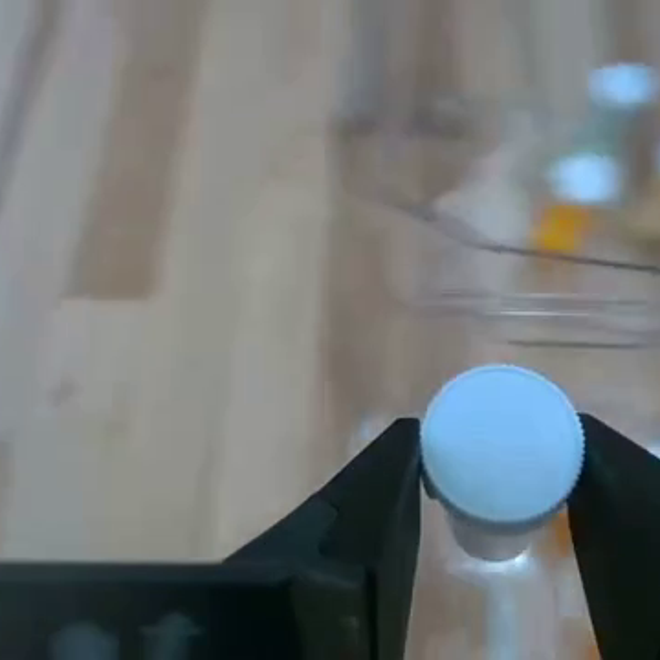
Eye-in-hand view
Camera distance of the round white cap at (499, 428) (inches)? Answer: It's about 3.9 inches away.
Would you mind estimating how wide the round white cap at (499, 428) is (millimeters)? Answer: Just about 26 millimeters.
